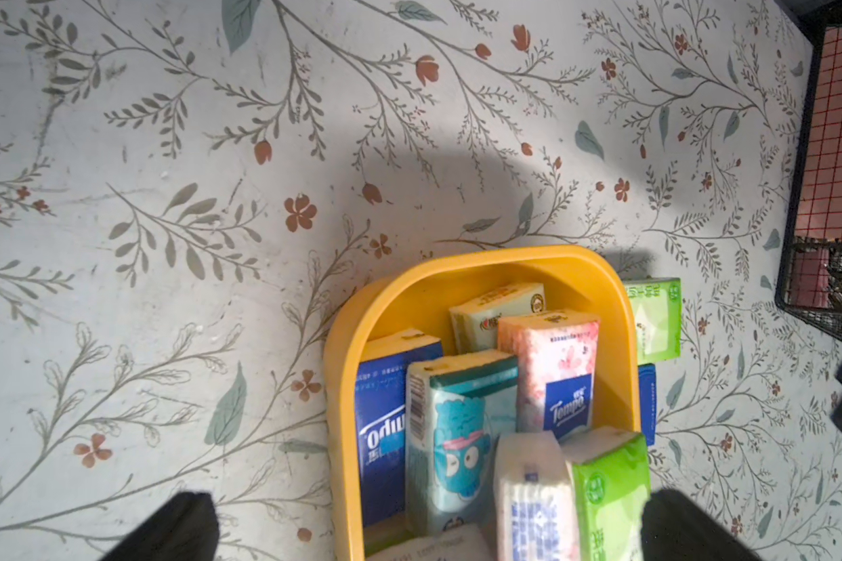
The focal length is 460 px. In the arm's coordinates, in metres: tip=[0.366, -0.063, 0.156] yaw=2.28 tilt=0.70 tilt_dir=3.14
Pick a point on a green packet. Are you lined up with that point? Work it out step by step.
Green packet: at (654, 319)
Spot straight below the gripper: (281, 382)
Offset right in the image ≈ 0.233 m
Offset up in the image ≈ 0.019 m
Image right, in the arm's axes = (cos(yaw), sin(yaw)) = (cos(2.28), sin(2.28)) = (-0.651, 0.759)
Image up, in the arm's axes = (-sin(yaw), cos(yaw)) = (-0.759, -0.651)
Move = offset right * image right + offset up * image up = 0.233 * (-0.651, 0.759) + 0.019 * (-0.759, -0.651) = (-0.166, 0.164) m
New position = tip + move = (0.366, -0.063) + (-0.166, 0.164) = (0.200, 0.101) m
Length of the move = sqrt((-0.166)^2 + 0.164^2) = 0.233 m
Lined up (within 0.02 m)? 0.233 >= 0.02, so no
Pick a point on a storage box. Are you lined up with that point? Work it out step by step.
Storage box: at (341, 385)
Spot straight below the gripper: (281, 382)
Offset right in the image ≈ 0.008 m
Offset up in the image ≈ 0.011 m
Image right, in the arm's axes = (cos(yaw), sin(yaw)) = (cos(2.28), sin(2.28)) = (-0.651, 0.759)
Image up, in the arm's axes = (-sin(yaw), cos(yaw)) = (-0.759, -0.651)
Move = offset right * image right + offset up * image up = 0.008 * (-0.651, 0.759) + 0.011 * (-0.759, -0.651) = (-0.014, -0.001) m
New position = tip + move = (0.366, -0.063) + (-0.014, -0.001) = (0.352, -0.064) m
Length of the move = sqrt((-0.014)^2 + (-0.001)^2) = 0.014 m
Lined up (within 0.02 m)? 0.014 < 0.02, so yes
